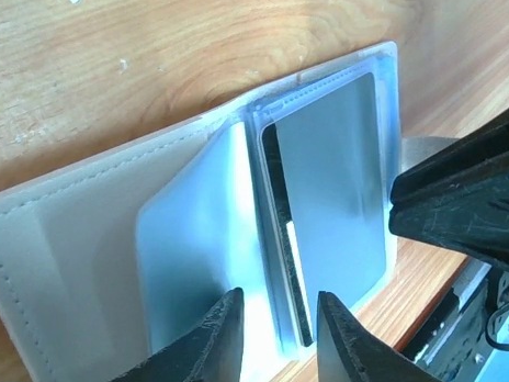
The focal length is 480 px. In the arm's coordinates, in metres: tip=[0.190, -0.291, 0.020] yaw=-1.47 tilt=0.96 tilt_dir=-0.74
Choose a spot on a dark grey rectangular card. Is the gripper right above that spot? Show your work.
Dark grey rectangular card: at (330, 188)
Where the gripper would land: (258, 293)
Error right in the image ≈ 0.030 m
Error up in the image ≈ 0.032 m
Image right, in the arm's axes = (cos(yaw), sin(yaw)) = (cos(-1.47), sin(-1.47)) = (0.101, -0.995)
Image up, in the arm's axes = (-sin(yaw), cos(yaw)) = (0.995, 0.101)
Move = error right · image right + error up · image up = 0.030 · (0.101, -0.995) + 0.032 · (0.995, 0.101) = (0.035, -0.027) m
Goal = tip + move = (0.190, -0.291) + (0.035, -0.027) = (0.225, -0.318) m
Length of the move = √(0.035² + (-0.027)²) = 0.044 m
Lined up (within 0.02 m)? 0.044 ≥ 0.02, so no
